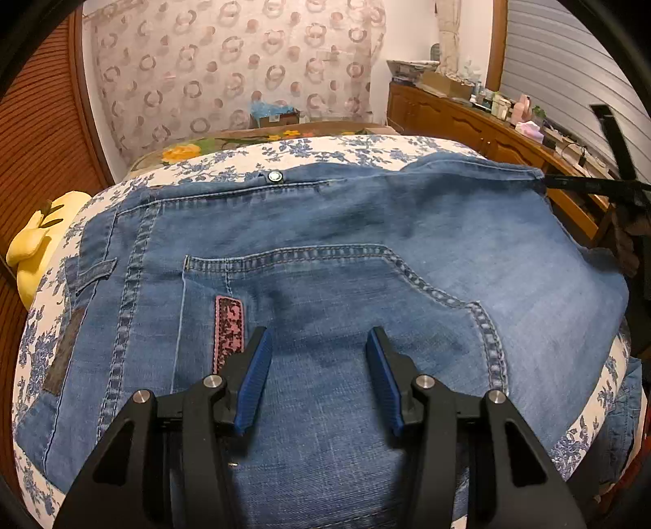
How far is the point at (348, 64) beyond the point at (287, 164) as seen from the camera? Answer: approx. 117.6 cm
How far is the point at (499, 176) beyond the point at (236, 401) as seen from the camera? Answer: approx. 10.4 cm
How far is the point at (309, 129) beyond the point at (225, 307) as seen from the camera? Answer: approx. 104.4 cm
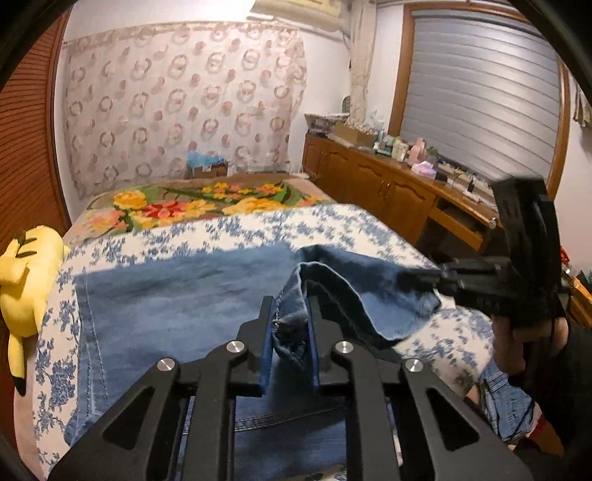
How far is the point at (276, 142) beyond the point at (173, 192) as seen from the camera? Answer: approx. 87.7 cm
